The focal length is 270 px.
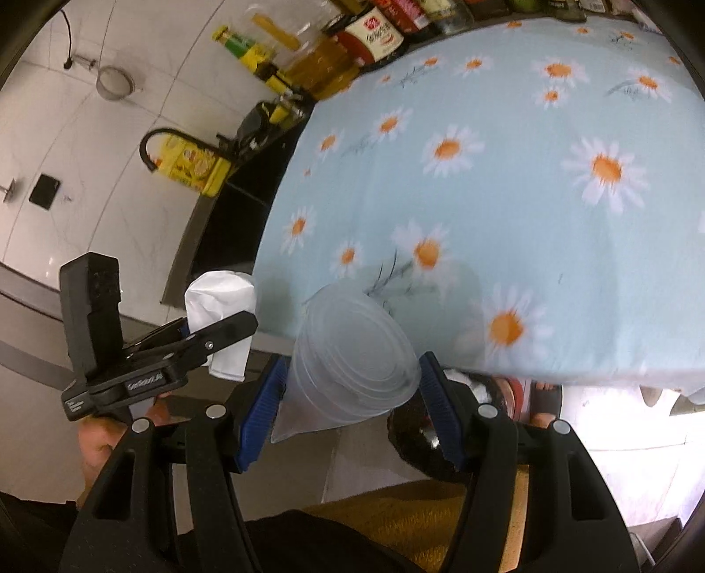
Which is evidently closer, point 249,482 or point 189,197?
point 189,197

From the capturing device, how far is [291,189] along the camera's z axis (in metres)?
0.347

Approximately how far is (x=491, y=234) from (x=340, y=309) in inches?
4.15

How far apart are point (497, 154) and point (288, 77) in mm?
418

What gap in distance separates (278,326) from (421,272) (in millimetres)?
158

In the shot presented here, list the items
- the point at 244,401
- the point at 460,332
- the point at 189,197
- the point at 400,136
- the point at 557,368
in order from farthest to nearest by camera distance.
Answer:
1. the point at 189,197
2. the point at 400,136
3. the point at 460,332
4. the point at 557,368
5. the point at 244,401

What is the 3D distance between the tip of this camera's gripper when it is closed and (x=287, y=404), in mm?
36

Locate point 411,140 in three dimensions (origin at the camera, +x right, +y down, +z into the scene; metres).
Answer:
(0.059, -0.145, 0.223)

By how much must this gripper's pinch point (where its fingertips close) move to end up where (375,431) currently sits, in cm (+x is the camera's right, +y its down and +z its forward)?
(11.2, 56.4, 93.5)

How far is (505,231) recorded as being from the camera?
0.145 m

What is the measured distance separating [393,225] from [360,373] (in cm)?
13.1

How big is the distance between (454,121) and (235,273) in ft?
0.752

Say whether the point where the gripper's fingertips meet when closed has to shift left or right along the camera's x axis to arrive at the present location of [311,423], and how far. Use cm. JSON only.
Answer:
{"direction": "left", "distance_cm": 1.9}

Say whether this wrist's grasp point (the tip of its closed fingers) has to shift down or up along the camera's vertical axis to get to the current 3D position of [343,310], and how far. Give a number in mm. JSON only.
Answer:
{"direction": "up", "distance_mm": 28}

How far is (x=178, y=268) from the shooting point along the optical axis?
644mm

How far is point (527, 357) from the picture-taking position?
0.385 ft

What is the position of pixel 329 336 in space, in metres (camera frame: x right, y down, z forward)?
(-0.009, 0.020, 0.124)

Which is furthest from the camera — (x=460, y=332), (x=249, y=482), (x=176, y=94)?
(x=249, y=482)

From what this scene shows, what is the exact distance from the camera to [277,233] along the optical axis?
1.085ft

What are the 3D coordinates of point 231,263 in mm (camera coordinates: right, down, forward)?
(-332, -81, 705)

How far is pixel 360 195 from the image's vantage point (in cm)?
24.6

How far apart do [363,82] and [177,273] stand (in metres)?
0.648

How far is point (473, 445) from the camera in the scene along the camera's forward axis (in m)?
0.064

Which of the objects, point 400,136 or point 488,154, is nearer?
point 488,154

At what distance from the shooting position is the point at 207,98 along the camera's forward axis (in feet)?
1.662

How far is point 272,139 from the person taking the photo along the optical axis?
1.689 feet

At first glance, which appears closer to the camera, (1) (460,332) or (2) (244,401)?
(2) (244,401)
